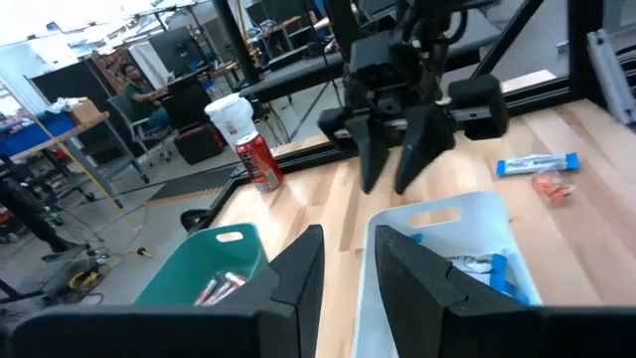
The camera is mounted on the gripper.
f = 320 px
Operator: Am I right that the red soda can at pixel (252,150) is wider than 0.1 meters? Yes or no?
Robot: No
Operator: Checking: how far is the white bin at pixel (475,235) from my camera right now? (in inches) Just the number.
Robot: 13.6
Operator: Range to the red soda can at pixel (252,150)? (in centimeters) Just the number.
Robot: 65.8
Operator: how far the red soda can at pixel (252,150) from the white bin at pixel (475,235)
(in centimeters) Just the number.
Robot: 45.3
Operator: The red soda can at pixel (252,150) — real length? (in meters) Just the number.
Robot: 0.126
